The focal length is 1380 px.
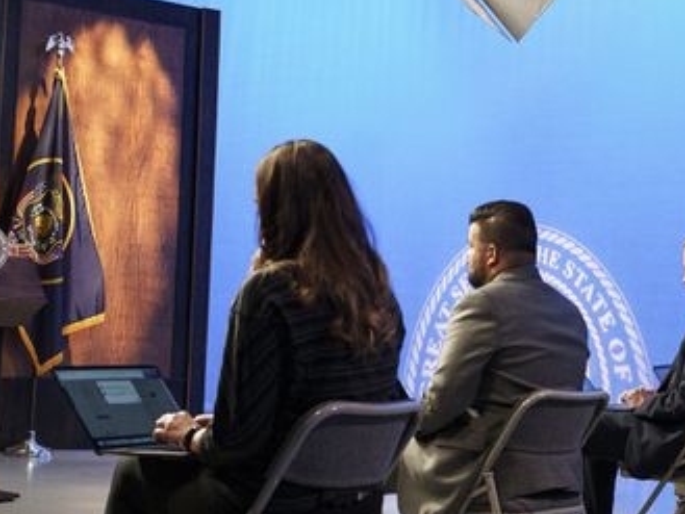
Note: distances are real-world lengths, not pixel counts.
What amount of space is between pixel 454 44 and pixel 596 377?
243 centimetres

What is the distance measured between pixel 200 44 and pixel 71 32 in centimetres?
102

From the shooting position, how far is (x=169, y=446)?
9.99 ft

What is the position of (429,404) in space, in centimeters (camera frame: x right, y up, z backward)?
(25, -41, -387)

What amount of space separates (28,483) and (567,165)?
3.73 m

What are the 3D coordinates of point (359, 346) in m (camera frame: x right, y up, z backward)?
(0.04, -0.19, -2.88)

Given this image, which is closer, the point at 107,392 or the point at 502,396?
the point at 107,392

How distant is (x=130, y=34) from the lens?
910 centimetres

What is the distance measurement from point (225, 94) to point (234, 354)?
764 cm

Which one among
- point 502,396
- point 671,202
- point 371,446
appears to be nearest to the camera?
point 371,446

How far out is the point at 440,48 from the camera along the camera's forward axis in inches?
362

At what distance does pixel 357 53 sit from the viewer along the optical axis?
378 inches

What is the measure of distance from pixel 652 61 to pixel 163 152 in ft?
10.7

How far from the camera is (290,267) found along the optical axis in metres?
2.85

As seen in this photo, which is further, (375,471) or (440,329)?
(440,329)

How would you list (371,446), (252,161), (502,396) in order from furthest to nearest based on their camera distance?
1. (252,161)
2. (502,396)
3. (371,446)

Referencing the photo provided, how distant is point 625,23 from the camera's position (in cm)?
842

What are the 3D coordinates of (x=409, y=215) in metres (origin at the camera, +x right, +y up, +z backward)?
(0.45, 0.28, -9.24)

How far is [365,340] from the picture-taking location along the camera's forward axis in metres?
2.89

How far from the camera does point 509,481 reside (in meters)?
3.75

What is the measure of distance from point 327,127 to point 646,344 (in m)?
2.87

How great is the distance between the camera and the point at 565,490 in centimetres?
388

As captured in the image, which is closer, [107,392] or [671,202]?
[107,392]
